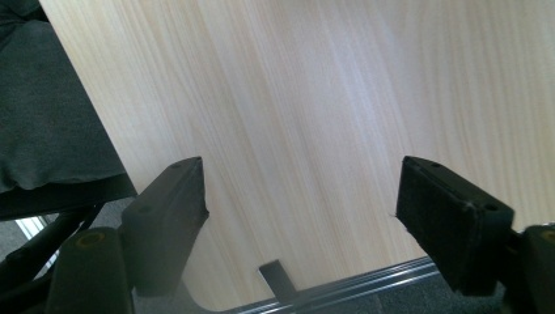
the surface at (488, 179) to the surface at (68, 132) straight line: 42 cm
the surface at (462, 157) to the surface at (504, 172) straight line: 4 cm
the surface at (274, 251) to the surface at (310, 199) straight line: 6 cm
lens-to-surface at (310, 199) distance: 25 cm
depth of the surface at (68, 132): 31 cm
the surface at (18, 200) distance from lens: 42 cm
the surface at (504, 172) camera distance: 23 cm
